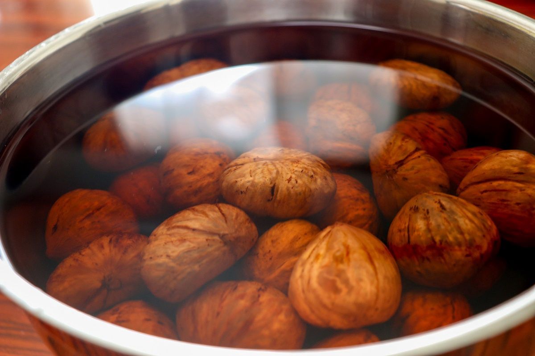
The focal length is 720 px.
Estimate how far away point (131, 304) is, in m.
0.199
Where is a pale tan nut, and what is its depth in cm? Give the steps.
Location: (240, 317)
Edge pixels: (176, 313), (304, 323)
Apparent span = √((304 − 176)² + (323 − 313)²) = 128 px
Real span ≈ 3.4 cm
Distance = focal length × real span / apparent span = 720 × 3.4 / 128 = 19.1 cm
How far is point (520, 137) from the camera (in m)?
0.244
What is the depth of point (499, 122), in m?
0.251
